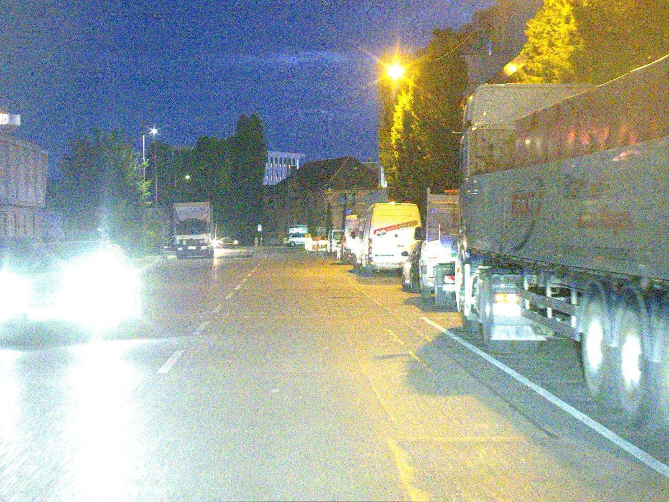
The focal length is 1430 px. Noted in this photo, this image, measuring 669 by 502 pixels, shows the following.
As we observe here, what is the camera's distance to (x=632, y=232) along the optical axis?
11.5 metres

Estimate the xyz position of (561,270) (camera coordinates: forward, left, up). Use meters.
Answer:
(14.96, -2.37, -0.21)

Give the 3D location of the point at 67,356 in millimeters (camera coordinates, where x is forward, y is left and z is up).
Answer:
(17474, 3261, -1285)

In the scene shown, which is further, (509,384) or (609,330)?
(509,384)

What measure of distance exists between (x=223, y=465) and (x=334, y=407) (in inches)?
123

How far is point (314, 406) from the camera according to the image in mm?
12418

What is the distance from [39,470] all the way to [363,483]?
2.05 metres

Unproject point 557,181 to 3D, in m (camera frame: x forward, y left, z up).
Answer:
(14.65, -2.28, 0.71)

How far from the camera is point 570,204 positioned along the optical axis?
45.7ft

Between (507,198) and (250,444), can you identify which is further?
(507,198)

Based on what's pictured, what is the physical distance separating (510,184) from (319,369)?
379cm

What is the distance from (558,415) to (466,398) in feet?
4.30

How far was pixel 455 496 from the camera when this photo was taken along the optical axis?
27.5 ft

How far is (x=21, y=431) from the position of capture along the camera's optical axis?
10.9m

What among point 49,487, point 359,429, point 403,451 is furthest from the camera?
point 359,429

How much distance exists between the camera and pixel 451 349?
18214mm

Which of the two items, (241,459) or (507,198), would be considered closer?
(241,459)

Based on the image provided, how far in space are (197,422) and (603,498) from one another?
3.98 m

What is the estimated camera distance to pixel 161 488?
8.48 meters

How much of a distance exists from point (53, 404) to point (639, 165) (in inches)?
215

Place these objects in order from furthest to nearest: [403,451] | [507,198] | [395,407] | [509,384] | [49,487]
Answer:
[507,198] → [509,384] → [395,407] → [403,451] → [49,487]

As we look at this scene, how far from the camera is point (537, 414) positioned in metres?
12.1

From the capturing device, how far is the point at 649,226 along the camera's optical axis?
35.8ft
